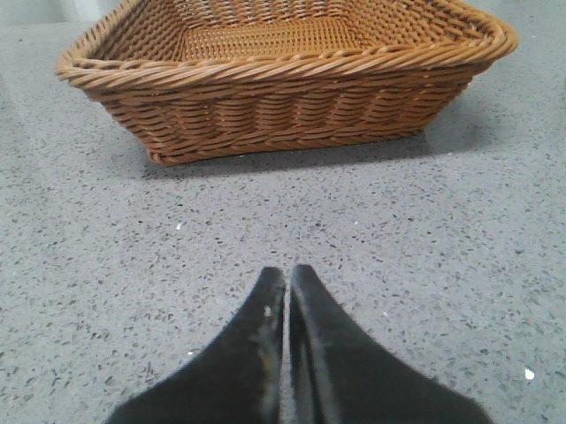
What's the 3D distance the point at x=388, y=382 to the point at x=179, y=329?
11.9 cm.
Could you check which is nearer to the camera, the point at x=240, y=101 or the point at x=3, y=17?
The point at x=240, y=101.
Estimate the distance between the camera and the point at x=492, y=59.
21.6 cm.
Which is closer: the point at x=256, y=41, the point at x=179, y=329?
The point at x=179, y=329.
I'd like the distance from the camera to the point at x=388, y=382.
6.1 cm.
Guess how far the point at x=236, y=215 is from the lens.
22.0 cm.
